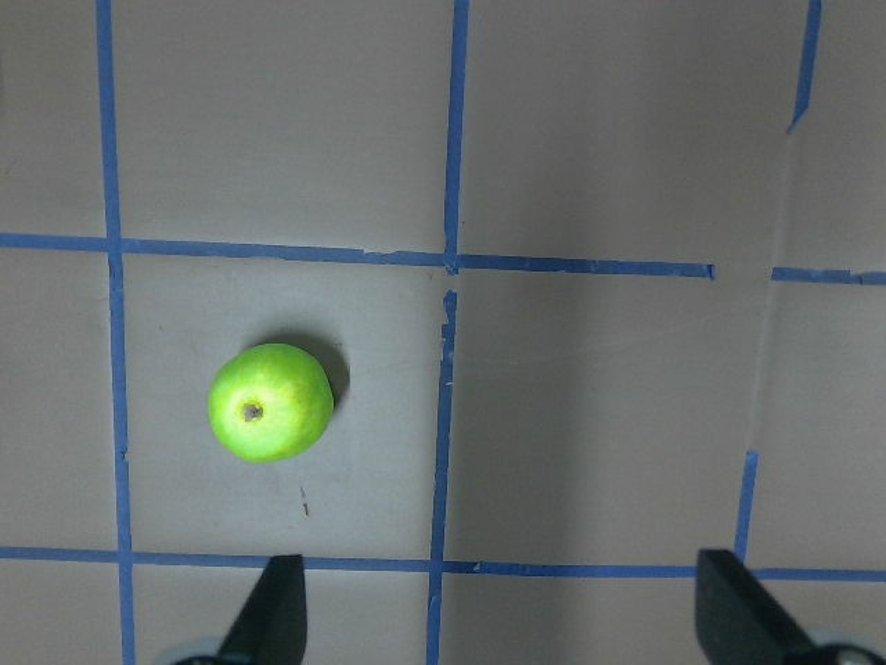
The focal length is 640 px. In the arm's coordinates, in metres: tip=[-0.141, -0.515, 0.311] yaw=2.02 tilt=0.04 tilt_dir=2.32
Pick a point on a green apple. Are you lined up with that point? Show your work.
Green apple: at (270, 402)
Spot straight below the gripper: (449, 369)
Offset right in the image ~ -0.118 m
Offset up in the image ~ -0.008 m
Image right, in the arm's axes = (cos(yaw), sin(yaw)) = (cos(2.02), sin(2.02)) = (-0.434, 0.901)
Image up, in the arm's axes = (-sin(yaw), cos(yaw)) = (-0.901, -0.434)
Move = offset right * image right + offset up * image up = -0.118 * (-0.434, 0.901) + (-0.008) * (-0.901, -0.434) = (0.058, -0.103) m
Target = tip + move = (-0.141, -0.515) + (0.058, -0.103) = (-0.083, -0.618) m
Length of the move = sqrt(0.058**2 + (-0.103)**2) = 0.118 m
Lined up (within 0.02 m)? 0.118 >= 0.02, so no
